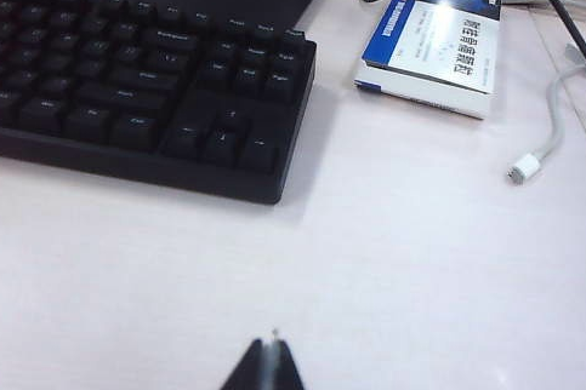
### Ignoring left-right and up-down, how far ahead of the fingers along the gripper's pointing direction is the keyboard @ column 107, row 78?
8.8 in

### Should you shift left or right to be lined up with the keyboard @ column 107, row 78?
left

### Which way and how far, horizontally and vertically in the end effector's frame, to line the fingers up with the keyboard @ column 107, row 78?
left 4.5 in and down 1.6 in

